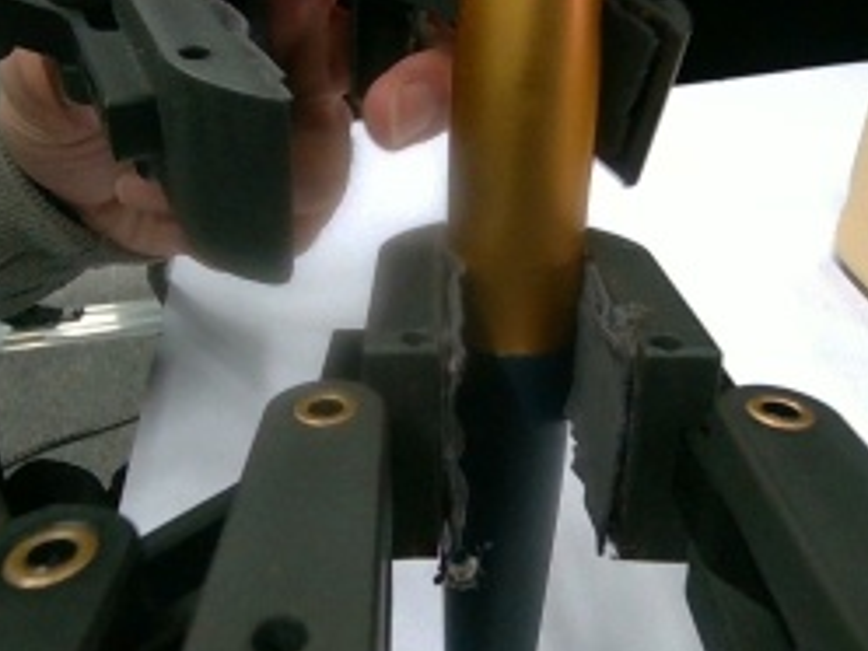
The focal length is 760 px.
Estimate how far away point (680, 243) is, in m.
0.39
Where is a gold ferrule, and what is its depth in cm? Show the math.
Location: (523, 117)
Opposite edges: (454, 147), (591, 154)
Apparent span = √((591 - 454)² + (154 - 147)²) = 137 px
Actual span ≈ 1.5 cm
Distance = focal length × actual span / apparent span = 760 × 1.5 / 137 = 8.3 cm
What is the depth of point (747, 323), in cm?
34.1
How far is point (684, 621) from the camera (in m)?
0.23
